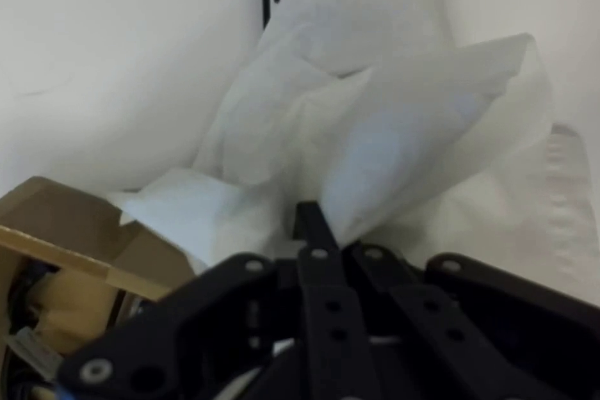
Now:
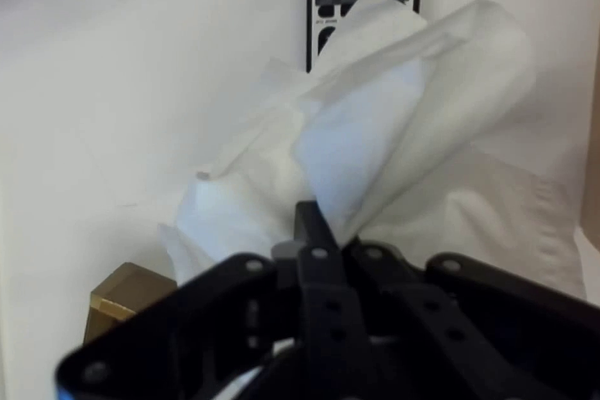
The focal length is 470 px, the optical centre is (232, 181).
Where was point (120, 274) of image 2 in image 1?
[24, 192]
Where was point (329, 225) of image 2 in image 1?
on the gripper
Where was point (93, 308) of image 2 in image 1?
out of view
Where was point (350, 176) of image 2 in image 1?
moved
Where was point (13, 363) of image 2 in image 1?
out of view
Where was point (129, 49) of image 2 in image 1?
out of view
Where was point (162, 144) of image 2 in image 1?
out of view
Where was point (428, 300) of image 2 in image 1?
on the gripper
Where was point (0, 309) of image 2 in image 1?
out of view
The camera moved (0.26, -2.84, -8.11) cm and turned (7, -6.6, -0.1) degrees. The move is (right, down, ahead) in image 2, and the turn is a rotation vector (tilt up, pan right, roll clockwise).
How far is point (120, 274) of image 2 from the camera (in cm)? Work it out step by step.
In image 1: (24, 192)
Lens distortion: small
Without the rotation = (24, 192) rotated by (-7, 6.6, 0.1) degrees = (84, 248)
Disparity in x = 84 - 120 = -36 px
Pixels from centre = 84 - 232 = -148 px
Depth = (focal length * move right - pixels from centre * move ahead) / disparity = (470 * 0.26 - (-148) * (-8.11)) / (-36) = (122.2 - 1200.28) / (-36) = -1078.08 / (-36) = 29.9 cm
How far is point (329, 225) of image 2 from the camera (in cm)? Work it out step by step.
In image 1: it moves with the camera, so can't triangulate
Depth by eye ~ 14.7 cm
